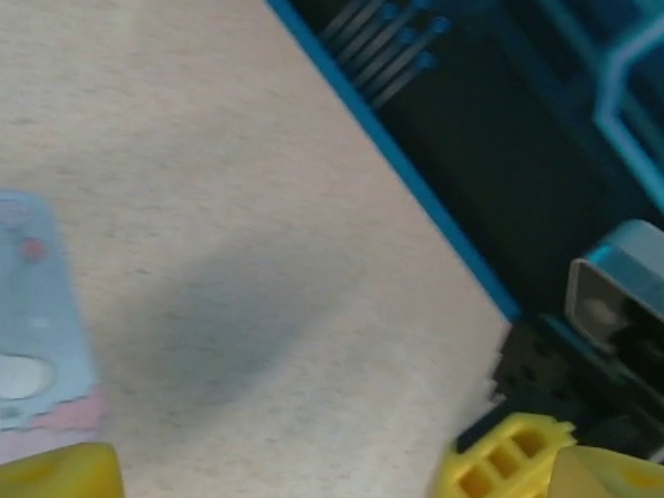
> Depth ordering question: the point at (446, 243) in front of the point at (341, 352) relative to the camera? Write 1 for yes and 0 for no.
0
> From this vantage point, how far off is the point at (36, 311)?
262 mm
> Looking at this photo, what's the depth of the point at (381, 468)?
458 mm
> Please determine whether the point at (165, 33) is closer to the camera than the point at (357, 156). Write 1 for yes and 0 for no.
1
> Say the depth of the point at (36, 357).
252 mm
